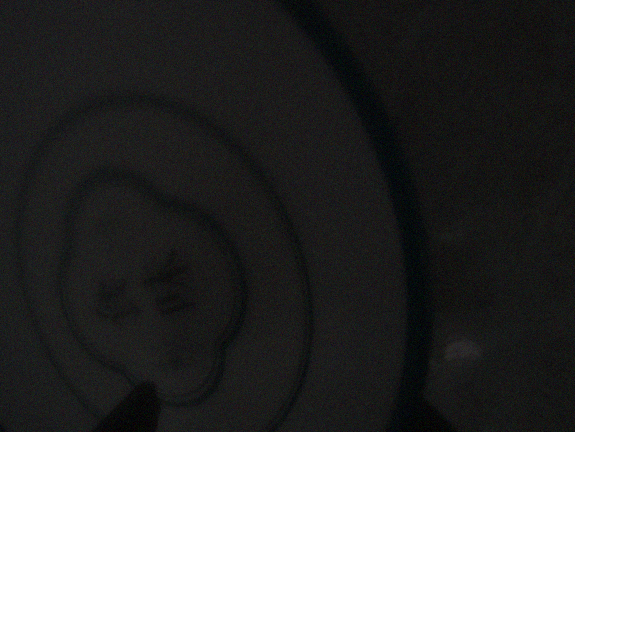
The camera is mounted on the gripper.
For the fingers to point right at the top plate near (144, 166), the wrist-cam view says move up.
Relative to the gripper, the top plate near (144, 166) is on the left.
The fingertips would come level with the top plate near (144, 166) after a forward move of 0.034 metres.
